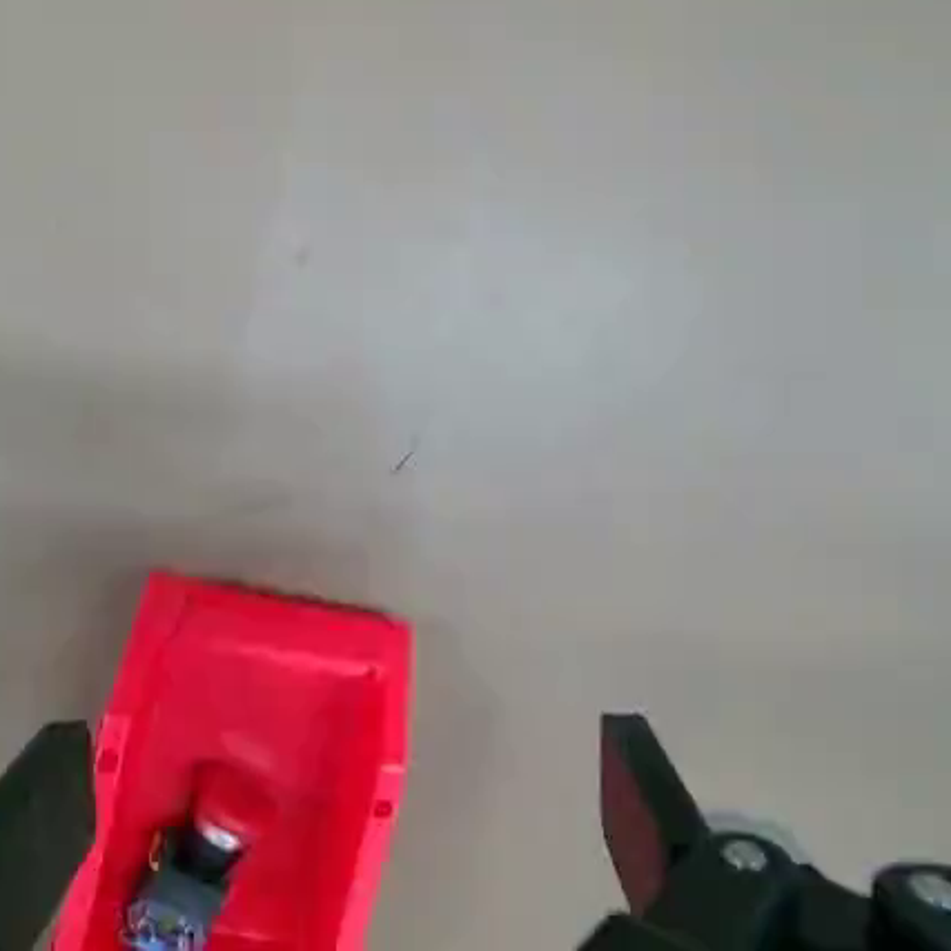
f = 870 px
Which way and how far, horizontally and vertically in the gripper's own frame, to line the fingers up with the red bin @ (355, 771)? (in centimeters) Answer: 1.1 cm to the left and 11.3 cm down
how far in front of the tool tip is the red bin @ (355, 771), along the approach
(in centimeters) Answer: 18.7 cm
